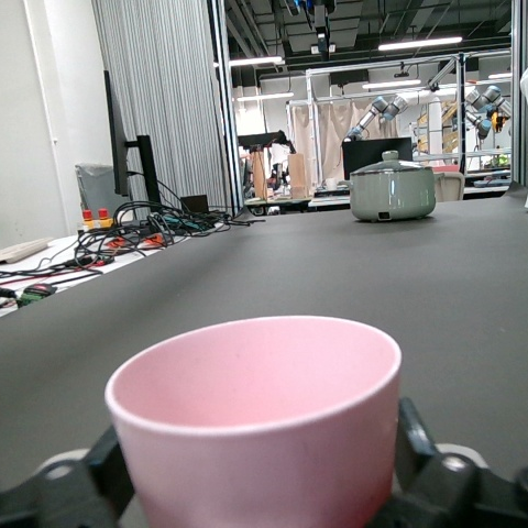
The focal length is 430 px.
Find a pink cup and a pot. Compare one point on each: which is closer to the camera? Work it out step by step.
Pink cup: at (262, 440), depth ≈ 8.8 cm
Pot: at (392, 189), depth ≈ 115.0 cm
Comparison: 8.8 < 115.0
Closer: pink cup
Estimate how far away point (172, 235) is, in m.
1.229
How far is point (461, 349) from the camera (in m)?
0.305
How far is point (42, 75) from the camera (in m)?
2.376
